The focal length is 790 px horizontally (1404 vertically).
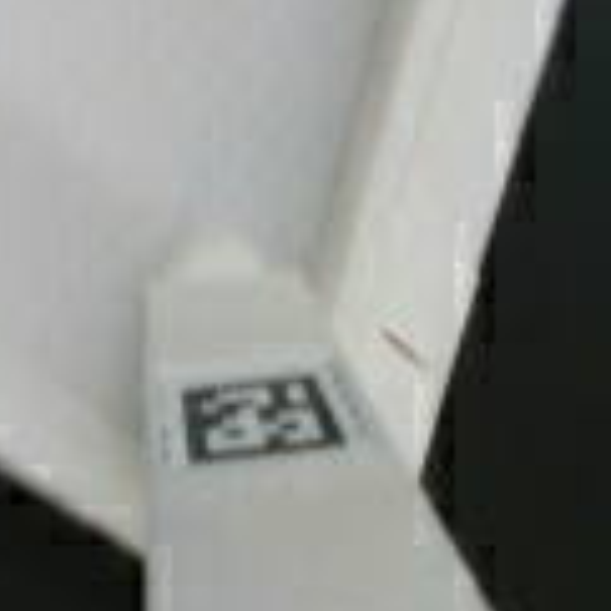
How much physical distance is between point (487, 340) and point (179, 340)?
0.345ft

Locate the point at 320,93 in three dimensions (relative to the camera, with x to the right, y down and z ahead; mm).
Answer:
(4, -28, 192)

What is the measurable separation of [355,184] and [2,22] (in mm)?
81

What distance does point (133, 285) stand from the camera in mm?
188

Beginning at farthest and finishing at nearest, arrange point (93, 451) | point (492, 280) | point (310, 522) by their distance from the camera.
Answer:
point (492, 280) > point (93, 451) > point (310, 522)

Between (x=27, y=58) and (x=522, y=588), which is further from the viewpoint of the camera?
(x=522, y=588)

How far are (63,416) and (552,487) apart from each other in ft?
0.420

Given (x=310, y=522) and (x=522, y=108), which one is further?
(x=522, y=108)

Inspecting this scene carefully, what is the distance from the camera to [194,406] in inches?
4.31

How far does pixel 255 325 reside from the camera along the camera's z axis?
0.431 feet

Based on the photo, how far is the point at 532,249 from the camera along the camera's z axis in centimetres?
20.9

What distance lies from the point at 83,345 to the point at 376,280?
0.230ft

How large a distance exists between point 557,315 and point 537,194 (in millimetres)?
19

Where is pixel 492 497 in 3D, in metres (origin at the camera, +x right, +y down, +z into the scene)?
(0.049, 0.029, 0.214)

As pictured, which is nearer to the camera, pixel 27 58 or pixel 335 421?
pixel 335 421

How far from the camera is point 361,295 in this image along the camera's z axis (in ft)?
0.567

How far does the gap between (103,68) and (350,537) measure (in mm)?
119

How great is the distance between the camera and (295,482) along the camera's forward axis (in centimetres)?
9.3

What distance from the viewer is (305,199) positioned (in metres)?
0.194

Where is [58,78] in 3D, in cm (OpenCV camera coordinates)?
(-5.6, -2.9, 18.0)

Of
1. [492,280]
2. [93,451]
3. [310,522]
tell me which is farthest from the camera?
[492,280]

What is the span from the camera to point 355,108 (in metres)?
0.194

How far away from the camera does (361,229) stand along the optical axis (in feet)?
0.563
